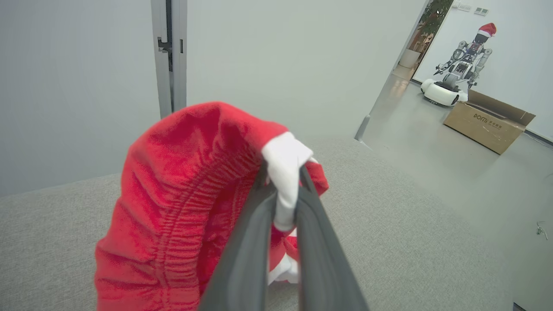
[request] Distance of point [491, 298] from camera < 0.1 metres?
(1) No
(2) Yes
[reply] 1
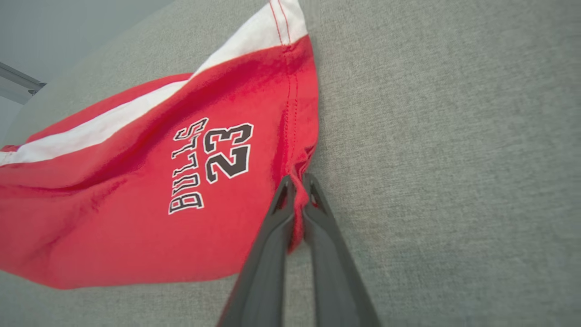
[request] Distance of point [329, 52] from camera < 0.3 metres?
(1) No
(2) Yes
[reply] 2
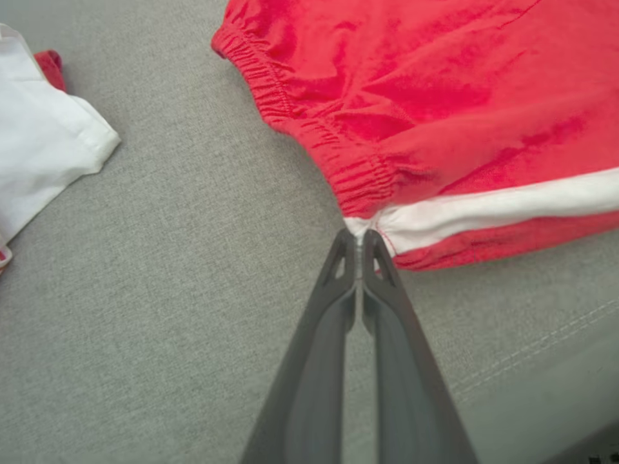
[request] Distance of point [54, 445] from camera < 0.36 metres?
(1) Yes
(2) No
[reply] 1
